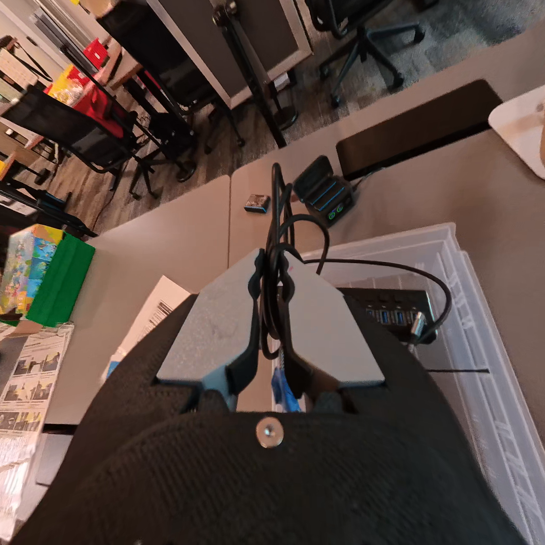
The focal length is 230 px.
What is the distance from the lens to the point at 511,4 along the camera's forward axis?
4.287 feet

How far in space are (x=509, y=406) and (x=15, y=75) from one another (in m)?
4.764

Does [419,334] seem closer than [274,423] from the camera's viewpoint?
No

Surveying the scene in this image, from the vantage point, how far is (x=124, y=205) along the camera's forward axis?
8.493 ft

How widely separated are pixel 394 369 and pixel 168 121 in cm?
289.2

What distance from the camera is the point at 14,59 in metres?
2.681

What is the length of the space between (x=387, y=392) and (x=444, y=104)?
0.556m

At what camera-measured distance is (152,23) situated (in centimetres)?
132.7

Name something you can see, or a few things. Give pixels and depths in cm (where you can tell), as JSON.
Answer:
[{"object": "clear plastic bin", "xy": [486, 368]}, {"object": "small black box", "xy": [257, 203], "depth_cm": 51.3}, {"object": "green box", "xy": [59, 283], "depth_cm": 69.9}, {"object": "silver plug", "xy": [418, 323], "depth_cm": 24.2}, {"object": "black USB hub", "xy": [392, 306], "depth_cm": 26.2}]

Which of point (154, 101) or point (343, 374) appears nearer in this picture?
point (343, 374)

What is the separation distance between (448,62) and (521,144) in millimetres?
1630

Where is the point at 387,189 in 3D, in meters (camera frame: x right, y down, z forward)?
(0.202, -0.146, 0.400)

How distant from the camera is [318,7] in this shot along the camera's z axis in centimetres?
125.8

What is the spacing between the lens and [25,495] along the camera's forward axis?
0.521m

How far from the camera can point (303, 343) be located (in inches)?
2.93

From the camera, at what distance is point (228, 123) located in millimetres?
2198

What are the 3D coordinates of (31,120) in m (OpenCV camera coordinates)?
(-1.701, -1.071, 1.615)

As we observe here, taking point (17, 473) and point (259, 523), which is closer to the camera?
point (259, 523)
